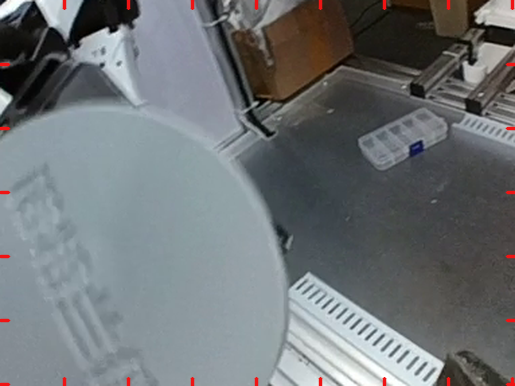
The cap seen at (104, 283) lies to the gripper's left.
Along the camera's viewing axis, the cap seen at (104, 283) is 0.051 m out.
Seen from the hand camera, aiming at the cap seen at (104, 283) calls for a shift up.
